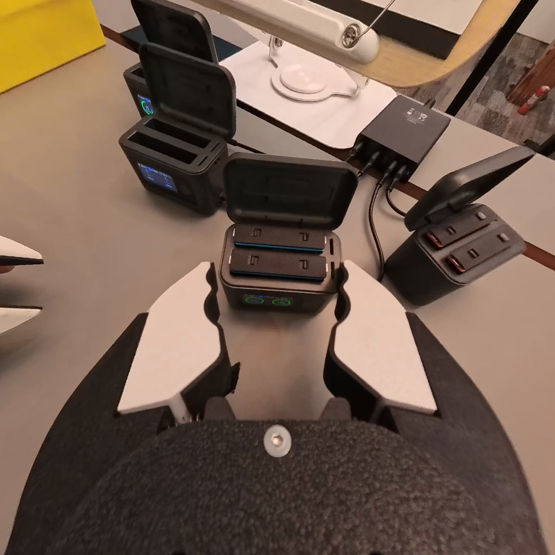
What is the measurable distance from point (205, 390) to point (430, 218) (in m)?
0.183

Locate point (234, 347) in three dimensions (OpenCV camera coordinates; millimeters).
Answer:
(-31, 50, 168)

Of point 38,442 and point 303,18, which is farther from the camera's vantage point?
point 303,18

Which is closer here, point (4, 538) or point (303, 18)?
point (4, 538)

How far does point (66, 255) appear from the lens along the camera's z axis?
0.188 metres

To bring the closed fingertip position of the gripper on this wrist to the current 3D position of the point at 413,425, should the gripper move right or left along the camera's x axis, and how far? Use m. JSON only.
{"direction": "right", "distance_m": 0.032}

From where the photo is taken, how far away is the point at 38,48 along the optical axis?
267 millimetres

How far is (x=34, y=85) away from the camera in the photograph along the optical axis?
10.78 inches

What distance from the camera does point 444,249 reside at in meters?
0.157

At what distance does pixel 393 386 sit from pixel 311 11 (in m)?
0.224

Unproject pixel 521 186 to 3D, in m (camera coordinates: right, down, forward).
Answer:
(0.276, -0.103, 0.263)

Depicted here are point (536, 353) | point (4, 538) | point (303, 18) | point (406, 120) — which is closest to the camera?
point (4, 538)

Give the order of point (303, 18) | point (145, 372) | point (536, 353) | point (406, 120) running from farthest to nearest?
point (406, 120), point (536, 353), point (303, 18), point (145, 372)

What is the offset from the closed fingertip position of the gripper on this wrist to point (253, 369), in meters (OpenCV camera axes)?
(-0.017, 0.073, 0.018)

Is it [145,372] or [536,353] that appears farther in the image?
[536,353]

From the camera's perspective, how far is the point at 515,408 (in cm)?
16.4

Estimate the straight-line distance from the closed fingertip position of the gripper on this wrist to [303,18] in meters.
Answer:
0.168

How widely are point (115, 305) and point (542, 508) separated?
12.08 inches

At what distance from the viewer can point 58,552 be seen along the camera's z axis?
37 millimetres

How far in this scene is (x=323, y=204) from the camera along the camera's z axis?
15.0 centimetres

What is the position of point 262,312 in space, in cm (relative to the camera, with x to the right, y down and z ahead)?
(-1.2, 2.7, 18.0)

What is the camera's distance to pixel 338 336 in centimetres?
7.9

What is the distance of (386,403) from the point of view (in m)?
0.060

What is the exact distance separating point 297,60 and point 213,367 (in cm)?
42.1

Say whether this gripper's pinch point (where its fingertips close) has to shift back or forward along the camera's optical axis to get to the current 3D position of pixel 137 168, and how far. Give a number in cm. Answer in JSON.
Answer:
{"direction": "forward", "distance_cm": 4.8}

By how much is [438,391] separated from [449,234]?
13.0cm

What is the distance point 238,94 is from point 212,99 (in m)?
0.145
